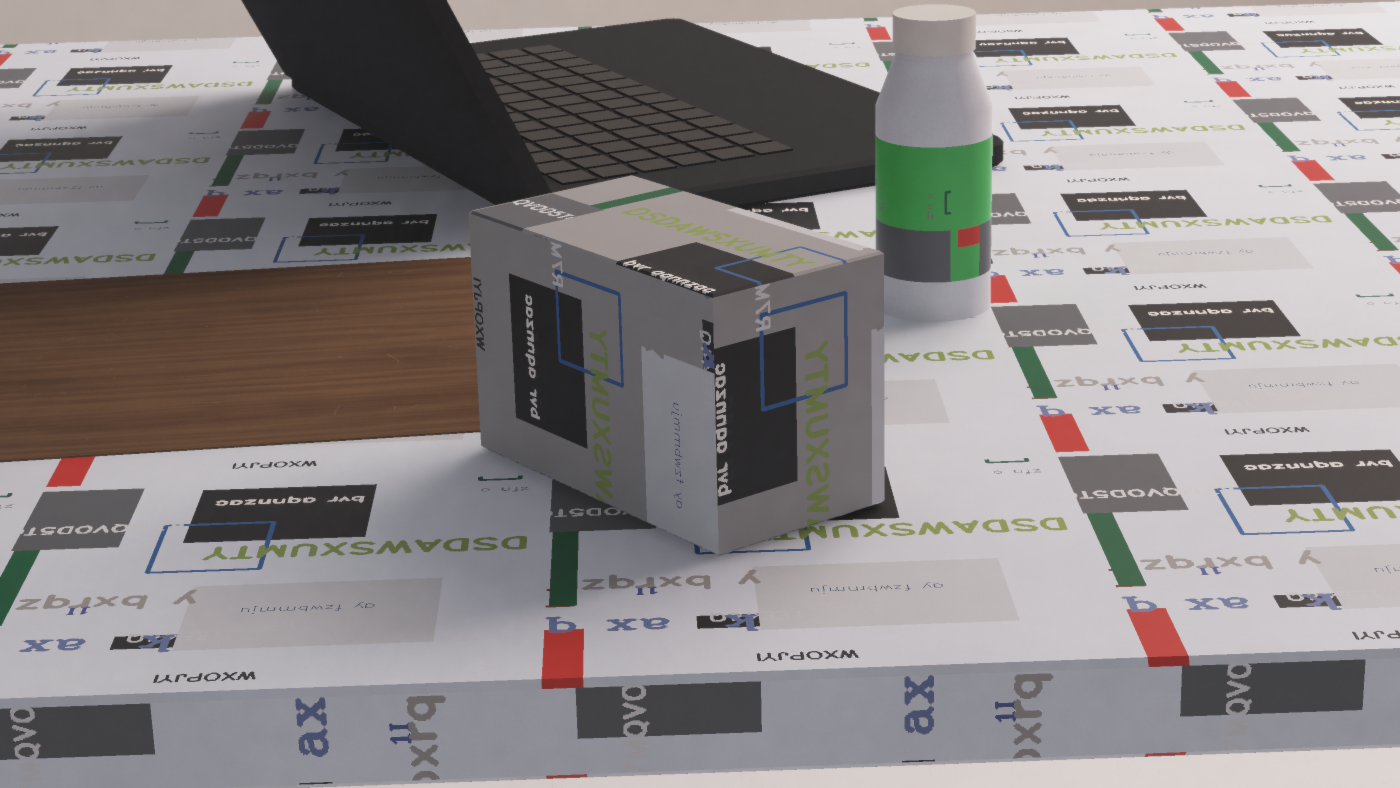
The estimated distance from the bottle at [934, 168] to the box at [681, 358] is 22.8 centimeters.
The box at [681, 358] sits 78.1 centimeters from the camera.
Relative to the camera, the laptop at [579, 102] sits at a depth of 129.0 centimeters.
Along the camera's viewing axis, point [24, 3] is 336.5 centimeters out.
